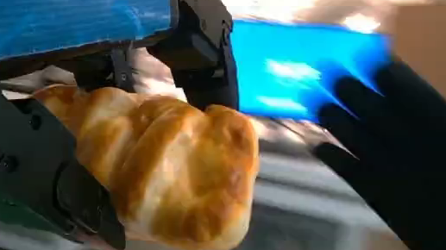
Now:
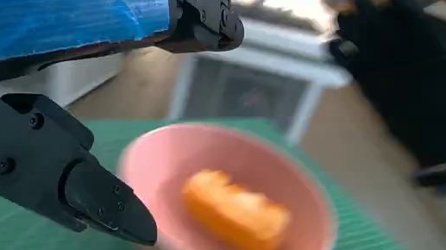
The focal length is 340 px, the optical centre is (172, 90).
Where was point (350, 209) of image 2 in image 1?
out of view
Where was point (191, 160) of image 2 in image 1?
out of view
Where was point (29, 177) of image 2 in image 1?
on the gripper
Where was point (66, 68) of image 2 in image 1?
hidden
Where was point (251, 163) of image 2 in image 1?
out of view
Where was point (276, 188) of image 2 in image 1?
out of view
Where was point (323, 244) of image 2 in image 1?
out of view
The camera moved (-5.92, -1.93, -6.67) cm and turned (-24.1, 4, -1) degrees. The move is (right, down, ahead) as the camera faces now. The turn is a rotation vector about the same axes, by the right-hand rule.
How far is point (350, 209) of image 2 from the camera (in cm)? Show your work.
In image 1: out of view, so can't triangulate
Depth by eye ≈ 46.2 cm
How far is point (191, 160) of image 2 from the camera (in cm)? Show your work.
In image 1: out of view, so can't triangulate
Depth by eye ≈ 40.0 cm
